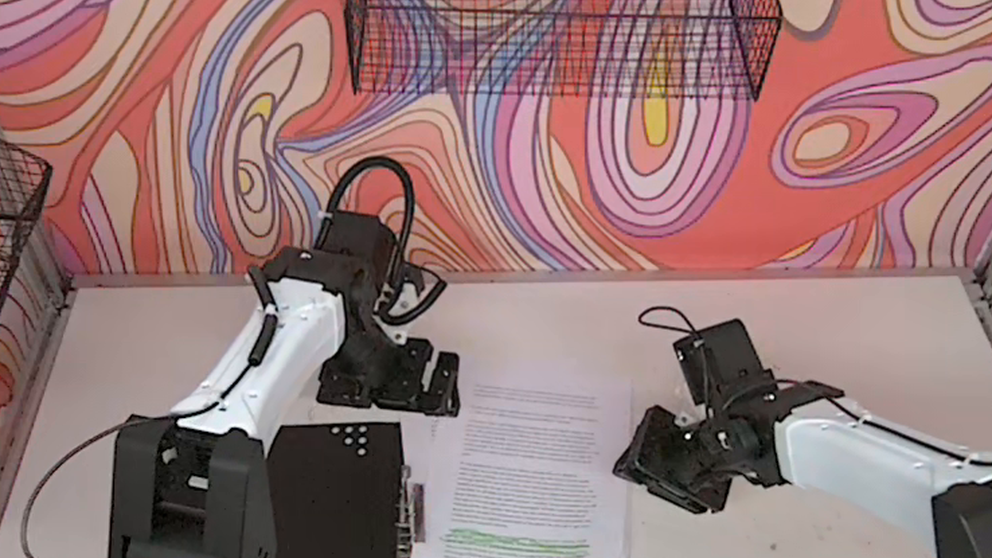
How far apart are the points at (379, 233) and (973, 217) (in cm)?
79.1
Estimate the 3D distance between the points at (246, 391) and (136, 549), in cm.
12.2
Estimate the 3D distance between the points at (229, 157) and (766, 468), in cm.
72.3
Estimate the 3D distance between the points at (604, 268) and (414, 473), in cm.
40.8
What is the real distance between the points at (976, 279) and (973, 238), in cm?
5.5
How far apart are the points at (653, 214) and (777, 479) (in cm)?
55.1
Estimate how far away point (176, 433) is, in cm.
63.2
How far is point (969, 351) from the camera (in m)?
1.191
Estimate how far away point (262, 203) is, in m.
1.191
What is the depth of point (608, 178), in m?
1.180
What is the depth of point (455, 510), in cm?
101.8
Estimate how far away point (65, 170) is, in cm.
114.3
